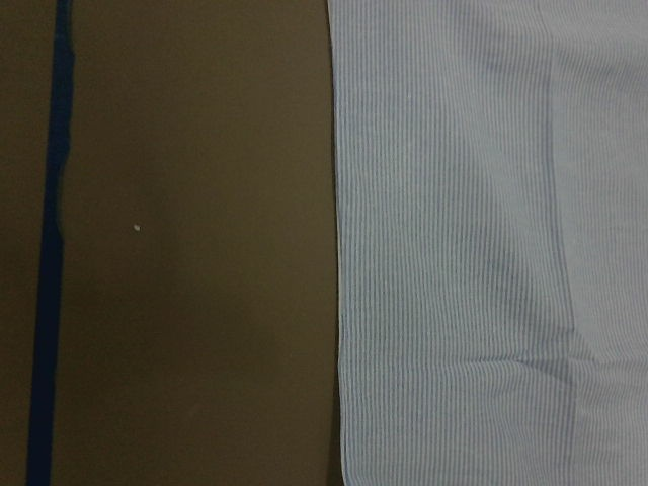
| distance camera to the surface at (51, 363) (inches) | 8.6 |
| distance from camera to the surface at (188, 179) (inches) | 9.4 |
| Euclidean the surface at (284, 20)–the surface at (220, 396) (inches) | 7.8 |
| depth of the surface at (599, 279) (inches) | 10.9 |
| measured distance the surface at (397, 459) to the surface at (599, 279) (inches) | 6.2 |
